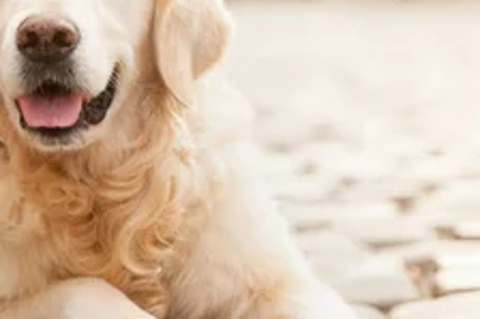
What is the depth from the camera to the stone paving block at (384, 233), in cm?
488.3
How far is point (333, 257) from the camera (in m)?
4.609
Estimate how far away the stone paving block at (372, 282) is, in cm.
410.5
